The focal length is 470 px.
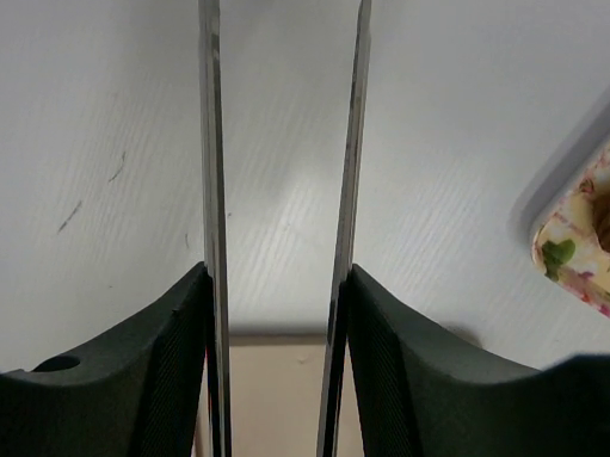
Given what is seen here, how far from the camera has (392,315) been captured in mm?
101

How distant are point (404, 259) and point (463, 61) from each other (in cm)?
11.0

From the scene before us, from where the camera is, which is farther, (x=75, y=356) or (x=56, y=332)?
(x=56, y=332)

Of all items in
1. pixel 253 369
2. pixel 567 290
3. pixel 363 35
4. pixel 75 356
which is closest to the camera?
pixel 75 356

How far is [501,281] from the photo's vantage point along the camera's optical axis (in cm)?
28.0

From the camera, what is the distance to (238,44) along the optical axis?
0.22 metres

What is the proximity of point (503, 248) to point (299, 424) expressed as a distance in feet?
0.57

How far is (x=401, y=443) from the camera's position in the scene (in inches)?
2.88

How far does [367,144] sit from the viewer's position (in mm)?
245

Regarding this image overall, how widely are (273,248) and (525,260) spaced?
0.479 feet

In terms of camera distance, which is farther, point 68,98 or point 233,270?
point 233,270

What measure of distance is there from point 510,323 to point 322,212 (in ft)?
0.45

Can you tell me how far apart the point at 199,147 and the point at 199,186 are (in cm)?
2.1

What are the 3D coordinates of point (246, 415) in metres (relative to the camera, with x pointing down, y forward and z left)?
(0.124, 0.310, 0.039)

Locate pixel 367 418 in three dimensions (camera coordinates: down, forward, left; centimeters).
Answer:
(4.1, 10.1, -1.3)

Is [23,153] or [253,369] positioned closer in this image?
[23,153]

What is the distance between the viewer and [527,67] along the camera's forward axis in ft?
0.77

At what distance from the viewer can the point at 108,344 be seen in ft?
0.27

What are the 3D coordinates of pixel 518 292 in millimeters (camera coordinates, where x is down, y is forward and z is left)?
(38, 284, -127)

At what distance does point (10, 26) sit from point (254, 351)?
0.22 metres

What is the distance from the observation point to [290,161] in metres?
0.25

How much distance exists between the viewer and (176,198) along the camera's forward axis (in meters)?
0.25

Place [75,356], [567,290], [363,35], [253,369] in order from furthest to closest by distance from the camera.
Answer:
[253,369] > [567,290] > [363,35] > [75,356]
